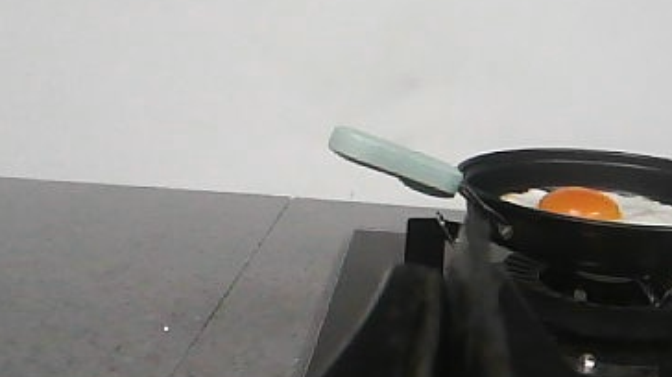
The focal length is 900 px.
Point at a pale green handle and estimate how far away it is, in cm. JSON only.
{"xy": [394, 158], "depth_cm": 38.8}
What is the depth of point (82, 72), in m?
0.735
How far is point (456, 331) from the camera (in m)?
0.114
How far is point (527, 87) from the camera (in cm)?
74.3
